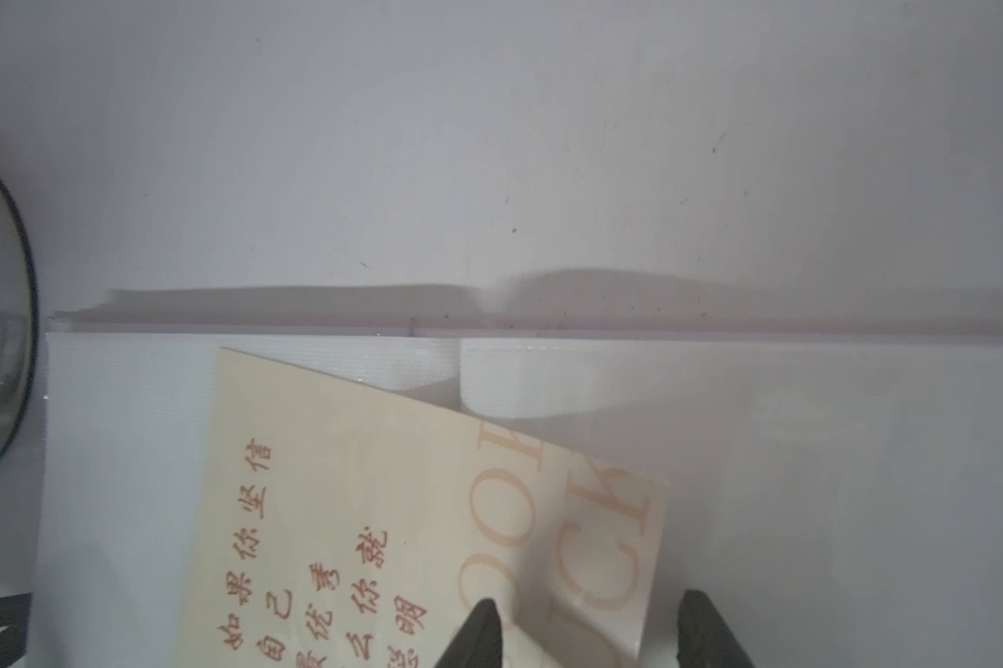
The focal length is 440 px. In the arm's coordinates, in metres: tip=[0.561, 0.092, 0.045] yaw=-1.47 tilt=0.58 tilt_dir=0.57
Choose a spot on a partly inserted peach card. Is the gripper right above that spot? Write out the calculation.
Partly inserted peach card: pixel (383, 511)
Going straight down, the gripper lands at: (581, 587)
Error right in the picture ≈ -0.055 m
Error up in the picture ≈ 0.014 m
Picture right, in the arm's axes = (cos(yaw), sin(yaw)) = (cos(-1.47), sin(-1.47)) = (0.101, -0.995)
Picture up, in the arm's axes = (-sin(yaw), cos(yaw)) = (0.995, 0.101)
Move = error right × picture right + error up × picture up = -0.055 × (0.101, -0.995) + 0.014 × (0.995, 0.101) = (0.008, 0.056) m
Goal = tip + move = (0.561, 0.092) + (0.008, 0.056) = (0.569, 0.148) m
Distance to move = √(0.008² + 0.056²) = 0.057 m
Lined up (within 0.02 m)? 0.057 ≥ 0.02, so no
